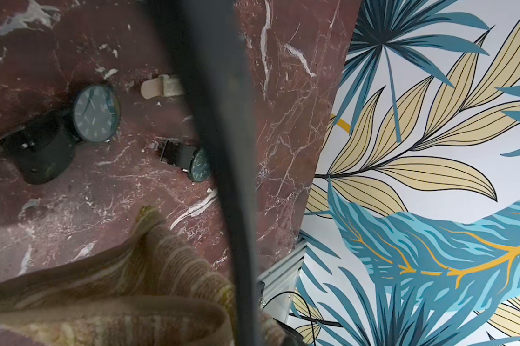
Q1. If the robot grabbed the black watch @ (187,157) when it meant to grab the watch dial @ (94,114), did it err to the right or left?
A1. right

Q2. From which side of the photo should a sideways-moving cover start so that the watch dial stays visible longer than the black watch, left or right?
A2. right

